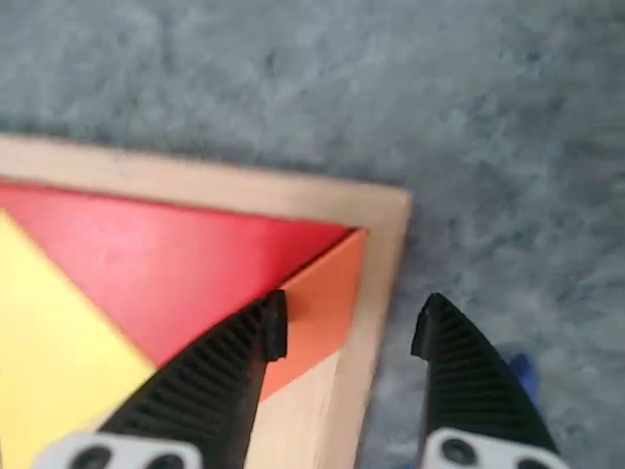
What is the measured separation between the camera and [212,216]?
0.411 ft

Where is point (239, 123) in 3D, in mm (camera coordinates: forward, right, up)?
(116, -18, 28)

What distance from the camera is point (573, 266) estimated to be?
121 mm

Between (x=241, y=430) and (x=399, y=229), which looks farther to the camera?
(x=399, y=229)

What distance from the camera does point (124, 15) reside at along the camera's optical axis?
4.38 inches

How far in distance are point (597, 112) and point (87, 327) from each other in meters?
0.155

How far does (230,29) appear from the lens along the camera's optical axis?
0.109 m

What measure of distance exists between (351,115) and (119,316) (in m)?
0.092

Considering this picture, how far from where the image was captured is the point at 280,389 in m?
0.140

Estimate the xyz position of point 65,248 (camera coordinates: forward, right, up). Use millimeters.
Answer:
(132, -71, -6)

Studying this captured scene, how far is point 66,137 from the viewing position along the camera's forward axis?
12.2cm

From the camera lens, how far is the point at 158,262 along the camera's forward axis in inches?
5.17

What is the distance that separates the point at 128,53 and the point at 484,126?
3.62 inches

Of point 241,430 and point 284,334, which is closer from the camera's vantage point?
point 241,430

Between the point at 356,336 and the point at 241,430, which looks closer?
the point at 241,430

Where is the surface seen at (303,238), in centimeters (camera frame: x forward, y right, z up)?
(12.5, -0.1, -0.3)

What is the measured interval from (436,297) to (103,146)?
0.327 feet

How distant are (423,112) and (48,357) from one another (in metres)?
0.137

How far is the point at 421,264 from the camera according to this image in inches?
4.86

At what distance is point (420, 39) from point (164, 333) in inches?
4.34

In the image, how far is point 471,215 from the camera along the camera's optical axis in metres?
0.118
